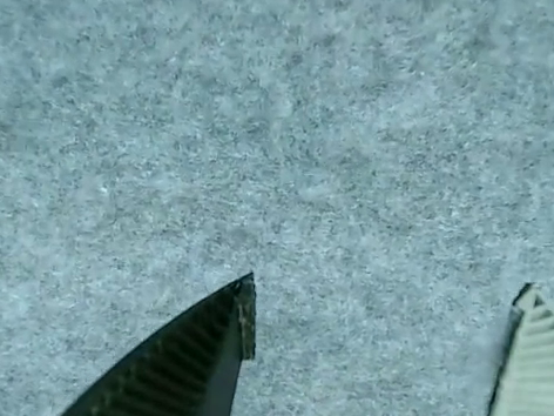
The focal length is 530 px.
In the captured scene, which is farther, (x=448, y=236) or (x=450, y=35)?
(x=448, y=236)

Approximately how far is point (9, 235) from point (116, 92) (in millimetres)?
60

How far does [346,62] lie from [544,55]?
5.2cm

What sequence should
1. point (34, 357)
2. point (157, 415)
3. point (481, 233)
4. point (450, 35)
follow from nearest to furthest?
point (157, 415) < point (450, 35) < point (481, 233) < point (34, 357)

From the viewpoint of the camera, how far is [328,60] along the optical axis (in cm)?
14.3

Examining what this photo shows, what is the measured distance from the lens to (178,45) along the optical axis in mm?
142

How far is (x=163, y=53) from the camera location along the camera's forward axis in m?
0.143

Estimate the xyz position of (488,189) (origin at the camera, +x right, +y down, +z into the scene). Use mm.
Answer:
(63, -5, 157)

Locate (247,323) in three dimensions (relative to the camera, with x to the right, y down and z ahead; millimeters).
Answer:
(-7, 27, 124)

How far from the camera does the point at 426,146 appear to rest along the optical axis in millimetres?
152

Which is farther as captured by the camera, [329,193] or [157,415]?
[329,193]

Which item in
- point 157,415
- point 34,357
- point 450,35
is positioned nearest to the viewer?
point 157,415

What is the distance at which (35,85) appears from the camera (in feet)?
0.485

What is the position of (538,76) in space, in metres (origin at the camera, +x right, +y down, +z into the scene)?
(0.071, -0.035, 0.144)

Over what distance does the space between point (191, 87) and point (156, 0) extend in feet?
0.076

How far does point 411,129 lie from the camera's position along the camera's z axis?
15.0 centimetres

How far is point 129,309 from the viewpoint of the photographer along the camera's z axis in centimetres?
17.7

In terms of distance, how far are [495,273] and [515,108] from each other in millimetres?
53

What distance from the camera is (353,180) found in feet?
0.514

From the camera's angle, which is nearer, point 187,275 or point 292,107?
point 292,107

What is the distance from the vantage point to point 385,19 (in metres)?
0.139
